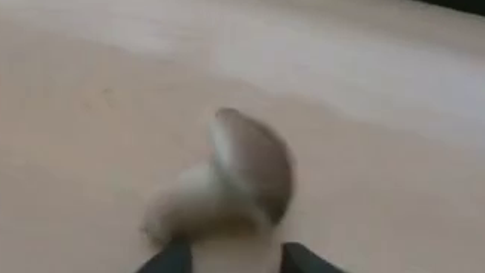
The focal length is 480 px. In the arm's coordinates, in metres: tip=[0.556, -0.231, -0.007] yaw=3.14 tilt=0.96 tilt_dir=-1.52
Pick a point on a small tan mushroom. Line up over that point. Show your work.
Small tan mushroom: at (227, 183)
Where the gripper would land: (242, 261)
Offset right in the image ≈ -0.002 m
Offset up in the image ≈ 0.016 m
Image right, in the arm's axes = (cos(yaw), sin(yaw)) = (cos(3.14), sin(3.14)) = (-1.000, 0.002)
Image up, in the arm's axes = (-sin(yaw), cos(yaw)) = (-0.002, -1.000)
Move = offset right × image right + offset up × image up = -0.002 × (-1.000, 0.002) + 0.016 × (-0.002, -1.000) = (0.002, -0.016) m
New position = tip + move = (0.556, -0.231) + (0.002, -0.016) = (0.558, -0.247) m
Length of the move = √(0.002² + (-0.016)²) = 0.016 m
Lined up already (within 0.02 m)? 0.016 < 0.02, so yes
